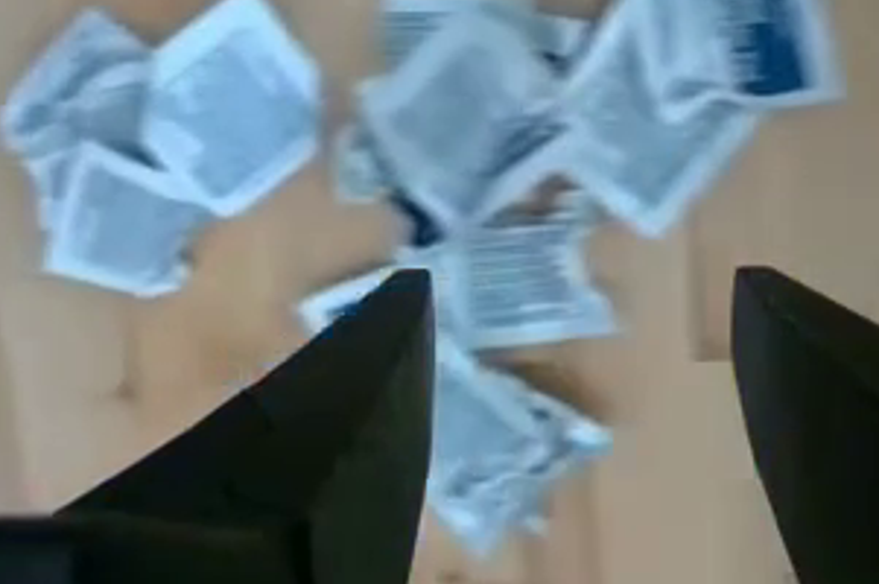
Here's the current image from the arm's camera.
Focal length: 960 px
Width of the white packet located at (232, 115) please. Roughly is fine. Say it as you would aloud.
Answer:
Five centimetres.
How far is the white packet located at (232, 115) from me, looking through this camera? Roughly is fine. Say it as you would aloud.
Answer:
Twenty-eight centimetres.
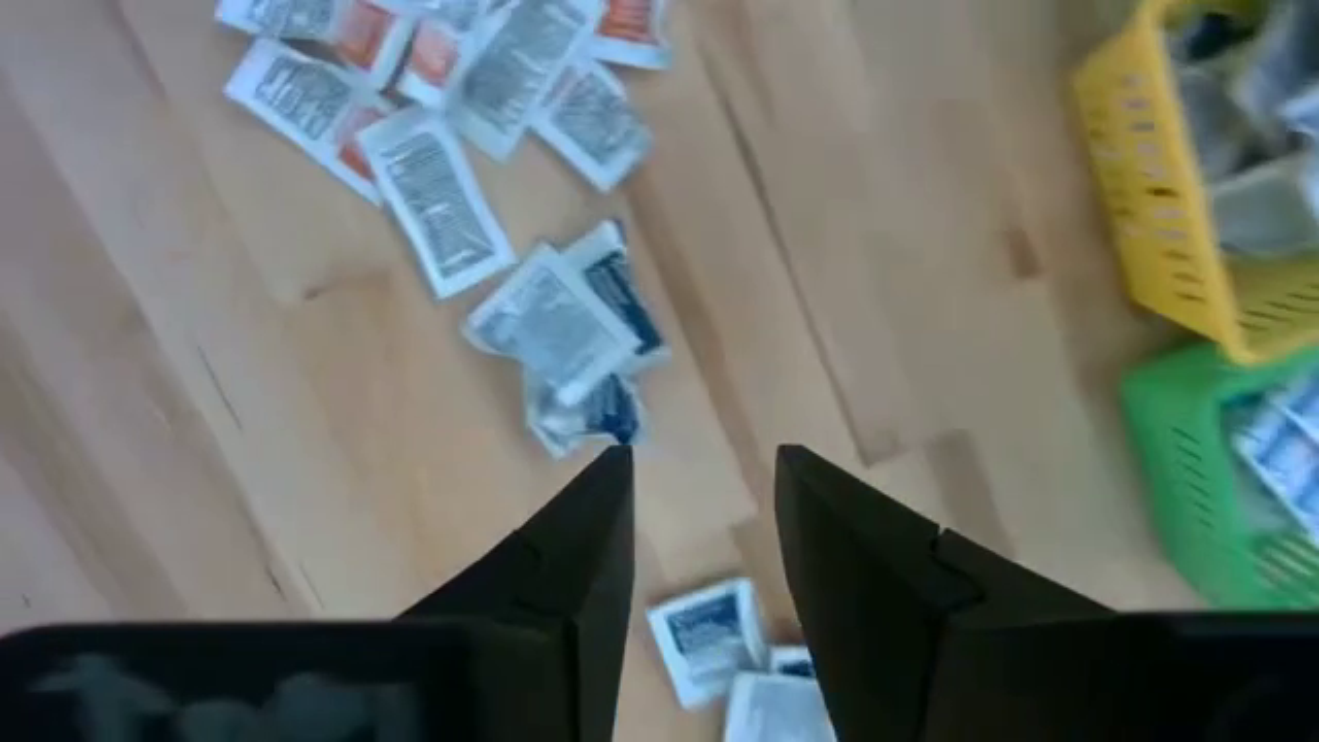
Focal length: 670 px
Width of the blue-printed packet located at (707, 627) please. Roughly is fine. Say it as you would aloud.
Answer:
Four centimetres.
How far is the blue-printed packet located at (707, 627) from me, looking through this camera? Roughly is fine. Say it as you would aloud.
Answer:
Twenty-seven centimetres.
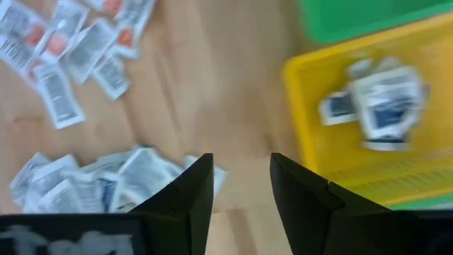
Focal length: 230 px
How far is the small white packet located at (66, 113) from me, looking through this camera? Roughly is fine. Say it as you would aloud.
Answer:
Twenty-three centimetres.
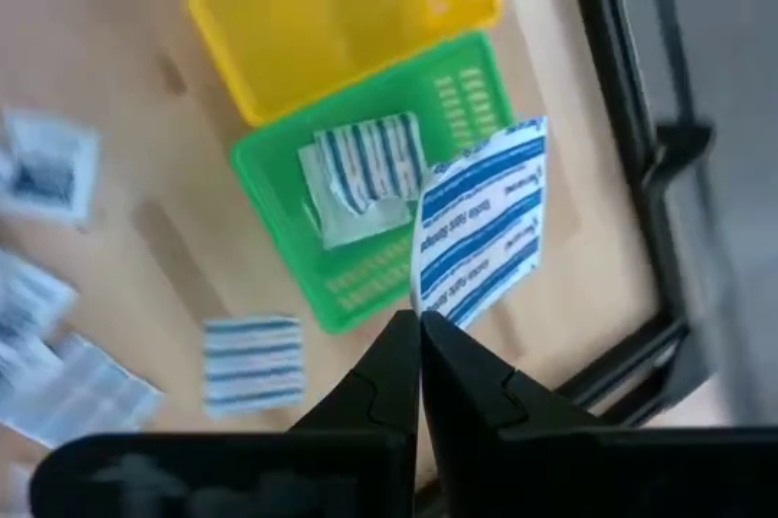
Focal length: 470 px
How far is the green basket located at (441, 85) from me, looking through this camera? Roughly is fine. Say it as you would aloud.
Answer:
Twenty-nine centimetres.
